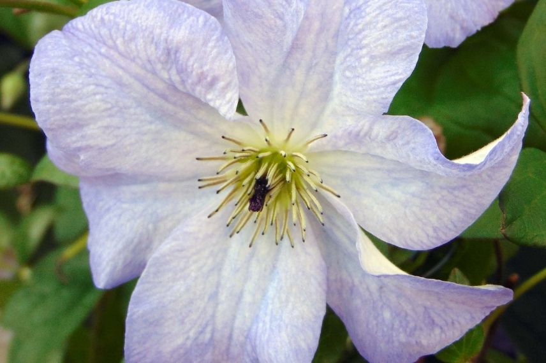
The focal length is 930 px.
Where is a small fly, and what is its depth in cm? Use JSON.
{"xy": [258, 195], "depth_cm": 18.4}
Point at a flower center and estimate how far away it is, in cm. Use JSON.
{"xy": [268, 185], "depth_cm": 18.8}
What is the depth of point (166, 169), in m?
0.187
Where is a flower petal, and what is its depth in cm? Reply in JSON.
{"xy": [414, 179], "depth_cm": 16.8}
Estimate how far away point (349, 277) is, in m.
0.182
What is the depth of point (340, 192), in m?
0.181
